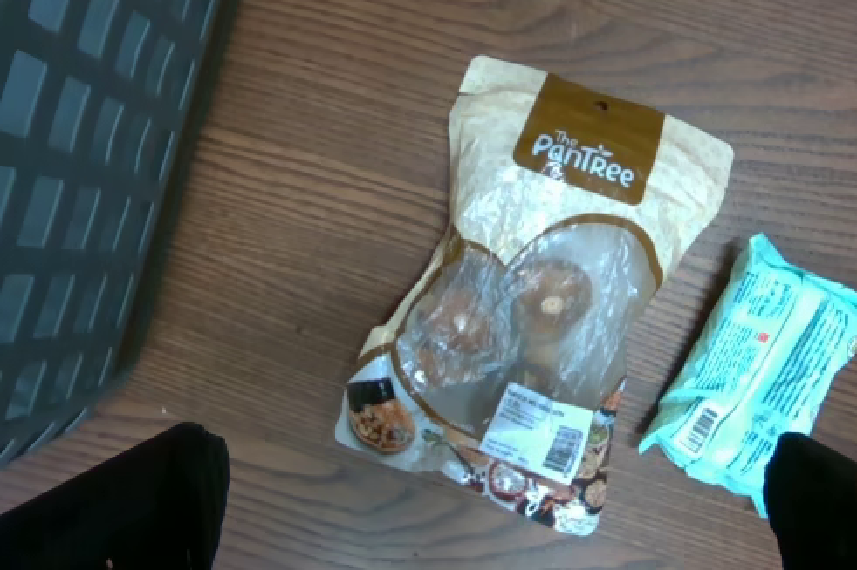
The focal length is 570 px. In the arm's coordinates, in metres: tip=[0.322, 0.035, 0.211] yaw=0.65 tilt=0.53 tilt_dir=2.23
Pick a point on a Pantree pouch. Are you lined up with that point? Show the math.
Pantree pouch: at (587, 178)
Spot straight below the gripper: (490, 354)
Error right in the picture ≈ 0.048 m
Error up in the picture ≈ 0.088 m
Picture right, in the arm's axes = (cos(yaw), sin(yaw)) = (cos(0.65), sin(0.65)) = (0.796, 0.605)
Picture up, in the arm's axes = (-sin(yaw), cos(yaw)) = (-0.605, 0.796)
Move = error right × picture right + error up × picture up = 0.048 × (0.796, 0.605) + 0.088 × (-0.605, 0.796) = (-0.015, 0.099) m
Goal = tip + move = (0.322, 0.035) + (-0.015, 0.099) = (0.307, 0.134) m
Distance to move = √((-0.015)² + 0.099²) = 0.100 m
Lined up (within 0.02 m)? 0.100 ≥ 0.02, so no
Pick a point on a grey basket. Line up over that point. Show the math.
Grey basket: at (79, 37)
Spot straight below the gripper: (490, 354)
Error right in the picture ≈ -0.142 m
Error up in the picture ≈ 0.116 m
Picture right, in the arm's axes = (cos(yaw), sin(yaw)) = (cos(0.65), sin(0.65)) = (0.796, 0.605)
Picture up, in the arm's axes = (-sin(yaw), cos(yaw)) = (-0.605, 0.796)
Move = error right × picture right + error up × picture up = -0.142 × (0.796, 0.605) + 0.116 × (-0.605, 0.796) = (-0.183, 0.006) m
Goal = tip + move = (0.322, 0.035) + (-0.183, 0.006) = (0.139, 0.041) m
Distance to move = √((-0.183)² + 0.006²) = 0.183 m
Lined up before the move (within 0.02 m)? 0.183 ≥ 0.02, so no
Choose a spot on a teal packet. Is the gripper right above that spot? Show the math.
Teal packet: at (793, 323)
Spot straight below the gripper: (490, 354)
Error right in the picture ≈ 0.152 m
Error up in the picture ≈ 0.016 m
Picture right, in the arm's axes = (cos(yaw), sin(yaw)) = (cos(0.65), sin(0.65)) = (0.796, 0.605)
Picture up, in the arm's axes = (-sin(yaw), cos(yaw)) = (-0.605, 0.796)
Move = error right × picture right + error up × picture up = 0.152 × (0.796, 0.605) + 0.016 × (-0.605, 0.796) = (0.111, 0.105) m
Goal = tip + move = (0.322, 0.035) + (0.111, 0.105) = (0.433, 0.140) m
Distance to move = √(0.111² + 0.105²) = 0.153 m
Lined up (within 0.02 m)? 0.153 ≥ 0.02, so no
